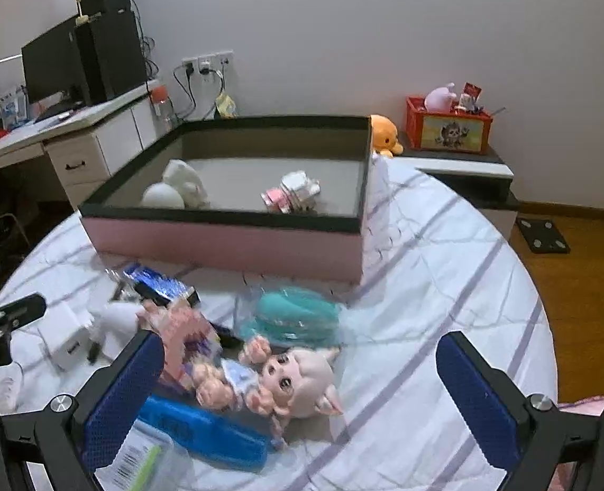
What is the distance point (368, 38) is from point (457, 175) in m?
0.655

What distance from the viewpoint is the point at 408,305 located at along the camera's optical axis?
226 mm

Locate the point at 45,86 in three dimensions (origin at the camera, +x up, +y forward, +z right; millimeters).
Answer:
(818, 1140, -1322)

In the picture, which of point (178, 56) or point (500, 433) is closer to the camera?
point (500, 433)

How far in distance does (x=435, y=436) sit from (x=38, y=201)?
9.289 ft

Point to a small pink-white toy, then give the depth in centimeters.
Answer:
[294,191], 30.6 centimeters

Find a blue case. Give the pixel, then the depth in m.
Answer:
(204, 433), 0.152 m

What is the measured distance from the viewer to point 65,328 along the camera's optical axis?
200 millimetres

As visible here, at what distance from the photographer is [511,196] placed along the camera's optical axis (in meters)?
1.079

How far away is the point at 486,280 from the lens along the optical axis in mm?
235

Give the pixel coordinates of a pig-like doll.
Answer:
(289, 378)

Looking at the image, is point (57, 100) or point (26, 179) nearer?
point (57, 100)

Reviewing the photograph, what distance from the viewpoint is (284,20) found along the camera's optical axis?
109.9cm

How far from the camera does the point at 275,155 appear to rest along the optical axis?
1.434ft

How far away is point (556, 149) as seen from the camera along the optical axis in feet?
4.025

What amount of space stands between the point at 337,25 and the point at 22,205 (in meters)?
2.313

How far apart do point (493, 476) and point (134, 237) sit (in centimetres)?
33.1

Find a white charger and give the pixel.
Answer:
(69, 333)

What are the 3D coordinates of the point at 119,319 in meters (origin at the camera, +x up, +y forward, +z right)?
(-0.046, 0.174, -0.111)

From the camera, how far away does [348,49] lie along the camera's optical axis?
1153 millimetres

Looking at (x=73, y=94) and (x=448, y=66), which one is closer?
(x=448, y=66)
